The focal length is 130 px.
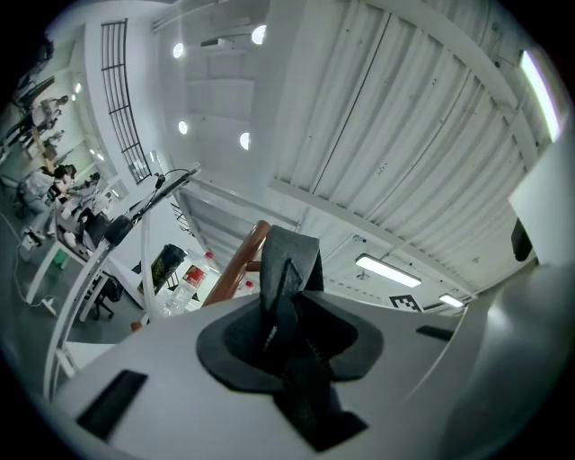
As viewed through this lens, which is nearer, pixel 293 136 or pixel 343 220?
pixel 293 136

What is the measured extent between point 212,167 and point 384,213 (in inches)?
106.24

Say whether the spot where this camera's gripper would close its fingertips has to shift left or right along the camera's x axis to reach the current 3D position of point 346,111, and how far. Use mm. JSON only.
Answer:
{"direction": "right", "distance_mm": 456}

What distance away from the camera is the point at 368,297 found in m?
2.954

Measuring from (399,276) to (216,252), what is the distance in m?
2.142

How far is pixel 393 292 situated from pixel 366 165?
9.990ft

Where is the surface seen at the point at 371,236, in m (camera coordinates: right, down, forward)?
(0.985, 0.099, 1.434)

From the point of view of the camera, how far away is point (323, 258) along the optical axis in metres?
2.409

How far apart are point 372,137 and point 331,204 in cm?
80.7

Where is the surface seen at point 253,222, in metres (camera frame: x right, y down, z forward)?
(-0.128, -0.023, 0.516)

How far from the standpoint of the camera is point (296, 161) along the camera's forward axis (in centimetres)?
130.1

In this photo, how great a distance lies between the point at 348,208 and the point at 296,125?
1.039 meters

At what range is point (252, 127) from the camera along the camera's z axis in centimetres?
93.0

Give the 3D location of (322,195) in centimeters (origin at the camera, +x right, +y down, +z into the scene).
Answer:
(40.0, -37.6, 149.8)

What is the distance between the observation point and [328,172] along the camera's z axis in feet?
4.190

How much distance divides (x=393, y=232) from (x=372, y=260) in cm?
48.2

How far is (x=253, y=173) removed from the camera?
131.0 centimetres

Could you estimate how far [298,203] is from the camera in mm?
1485

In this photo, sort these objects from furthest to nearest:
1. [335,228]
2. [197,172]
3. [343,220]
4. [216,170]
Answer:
[216,170] > [335,228] > [343,220] > [197,172]

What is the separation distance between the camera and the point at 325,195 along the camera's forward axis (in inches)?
58.30

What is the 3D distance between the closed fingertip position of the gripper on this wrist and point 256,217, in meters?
0.440

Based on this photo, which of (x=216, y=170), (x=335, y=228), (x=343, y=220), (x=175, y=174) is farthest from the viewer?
(x=216, y=170)

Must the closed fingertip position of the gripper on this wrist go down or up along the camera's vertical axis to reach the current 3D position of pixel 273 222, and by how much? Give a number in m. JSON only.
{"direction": "up", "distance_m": 0.077}

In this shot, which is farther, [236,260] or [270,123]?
[270,123]

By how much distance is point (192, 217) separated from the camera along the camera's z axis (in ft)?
2.223

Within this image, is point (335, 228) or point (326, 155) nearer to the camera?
point (326, 155)

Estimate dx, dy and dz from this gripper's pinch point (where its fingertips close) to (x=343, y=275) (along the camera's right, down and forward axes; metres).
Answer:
(1.167, 0.925, 2.502)
